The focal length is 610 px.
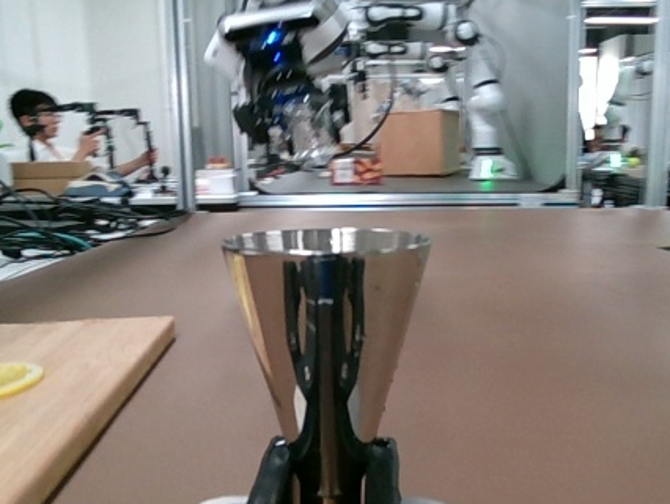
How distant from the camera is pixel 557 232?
112.3 centimetres

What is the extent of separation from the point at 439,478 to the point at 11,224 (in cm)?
103.1

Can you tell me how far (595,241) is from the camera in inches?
39.64

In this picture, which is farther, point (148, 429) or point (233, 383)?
point (233, 383)

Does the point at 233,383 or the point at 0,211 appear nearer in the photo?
the point at 233,383

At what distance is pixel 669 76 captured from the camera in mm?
1429

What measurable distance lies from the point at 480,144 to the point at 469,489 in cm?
262.2

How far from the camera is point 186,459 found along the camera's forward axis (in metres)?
0.33

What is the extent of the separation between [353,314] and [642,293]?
2.083 ft

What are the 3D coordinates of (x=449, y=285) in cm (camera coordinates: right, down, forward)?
(13.5, 4.0, 71.6)

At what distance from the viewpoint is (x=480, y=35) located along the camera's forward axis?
2.66 metres

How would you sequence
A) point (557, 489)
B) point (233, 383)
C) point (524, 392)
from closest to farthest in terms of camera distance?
point (557, 489), point (524, 392), point (233, 383)

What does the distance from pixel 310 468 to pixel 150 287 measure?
0.65 metres

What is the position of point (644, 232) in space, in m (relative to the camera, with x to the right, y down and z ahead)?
(0.574, -0.036, 1.096)

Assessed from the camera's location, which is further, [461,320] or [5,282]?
[5,282]

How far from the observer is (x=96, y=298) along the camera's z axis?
70.0 centimetres

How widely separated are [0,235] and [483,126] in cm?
215.5

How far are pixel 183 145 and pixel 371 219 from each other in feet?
1.87

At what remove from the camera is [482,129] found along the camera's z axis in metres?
2.76

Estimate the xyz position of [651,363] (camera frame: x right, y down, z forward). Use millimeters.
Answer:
(238, 84, 444)

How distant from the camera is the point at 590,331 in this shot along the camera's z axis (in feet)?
1.73

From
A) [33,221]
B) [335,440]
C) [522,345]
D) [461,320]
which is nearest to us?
[335,440]

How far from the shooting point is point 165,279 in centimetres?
78.7
